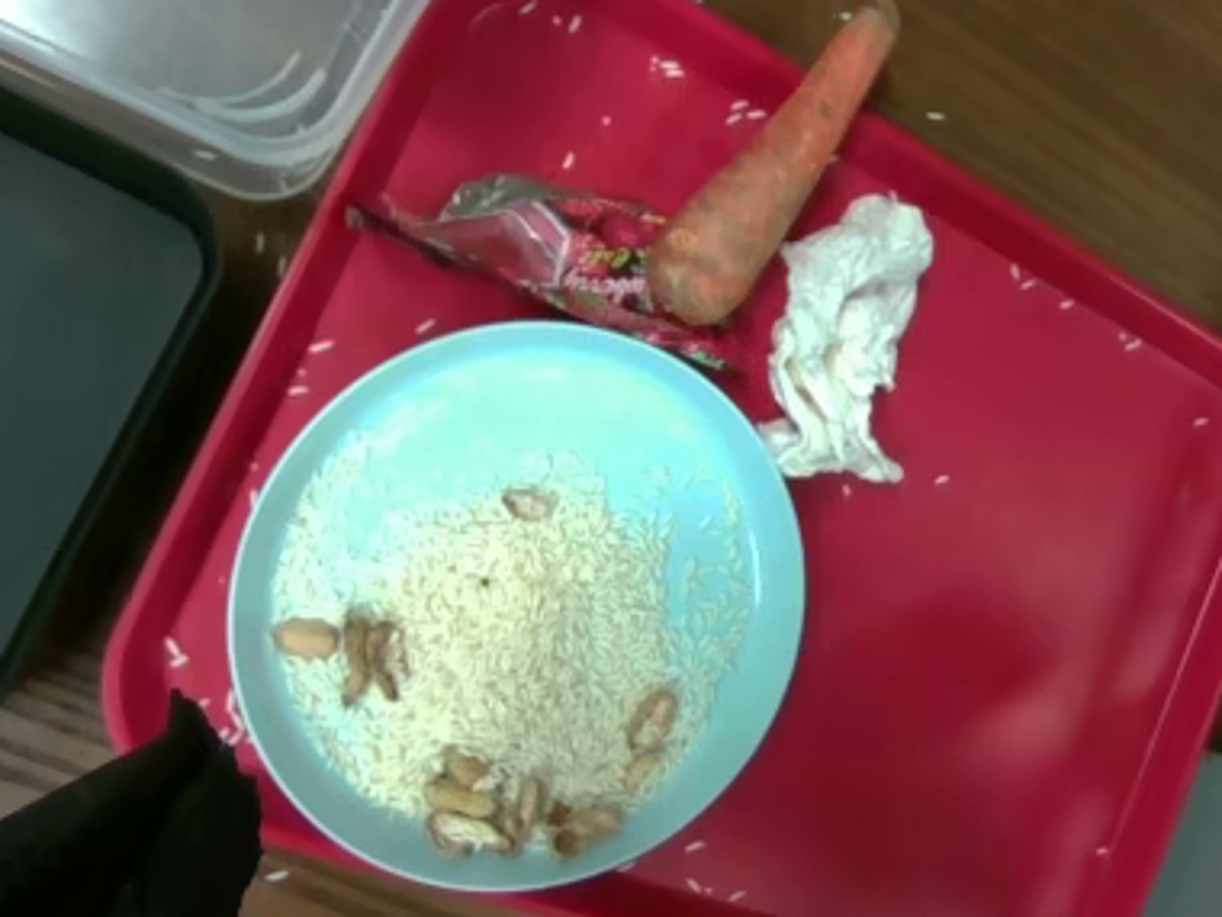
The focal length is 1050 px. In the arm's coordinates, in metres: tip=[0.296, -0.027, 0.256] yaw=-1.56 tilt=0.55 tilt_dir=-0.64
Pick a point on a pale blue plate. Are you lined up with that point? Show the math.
Pale blue plate: pixel (503, 390)
Going straight down, the gripper lands at: (464, 494)
Gap right in the picture ~ 0.011 m
Gap up in the picture ~ 0.034 m
Picture right, in the arm's axes = (cos(yaw), sin(yaw)) = (cos(-1.56), sin(-1.56)) = (0.011, -1.000)
Picture up, in the arm's axes = (-sin(yaw), cos(yaw)) = (1.000, 0.011)
Move = gap right * picture right + gap up * picture up = 0.011 * (0.011, -1.000) + 0.034 * (1.000, 0.011) = (0.034, -0.011) m
Goal = tip + move = (0.296, -0.027) + (0.034, -0.011) = (0.330, -0.038) m
Distance to move = sqrt(0.034**2 + (-0.011)**2) = 0.036 m
Lined up (within 0.02 m)? 0.036 >= 0.02, so no
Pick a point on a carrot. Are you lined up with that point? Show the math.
Carrot: pixel (725, 236)
Going straight down, the gripper lands at: (464, 494)
Gap right in the picture ~ 0.078 m
Gap up in the picture ~ 0.085 m
Picture right, in the arm's axes = (cos(yaw), sin(yaw)) = (cos(-1.56), sin(-1.56)) = (0.011, -1.000)
Picture up, in the arm's axes = (-sin(yaw), cos(yaw)) = (1.000, 0.011)
Move = gap right * picture right + gap up * picture up = 0.078 * (0.011, -1.000) + 0.085 * (1.000, 0.011) = (0.086, -0.077) m
Goal = tip + move = (0.296, -0.027) + (0.086, -0.077) = (0.382, -0.104) m
Distance to move = sqrt(0.086**2 + (-0.077)**2) = 0.115 m
Lined up (within 0.02 m)? 0.115 >= 0.02, so no
